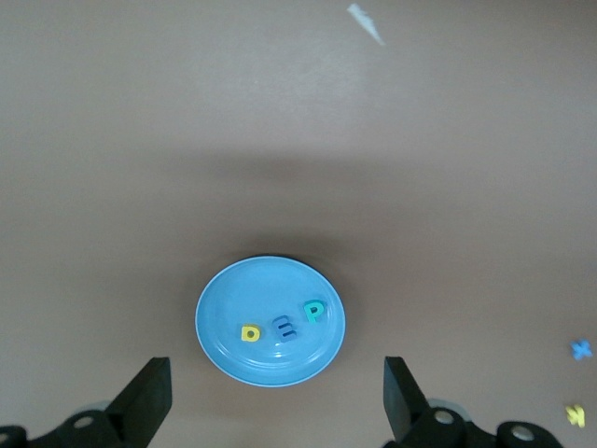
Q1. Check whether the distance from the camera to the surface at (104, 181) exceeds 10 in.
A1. yes

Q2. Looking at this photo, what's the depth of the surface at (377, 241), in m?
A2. 0.47 m

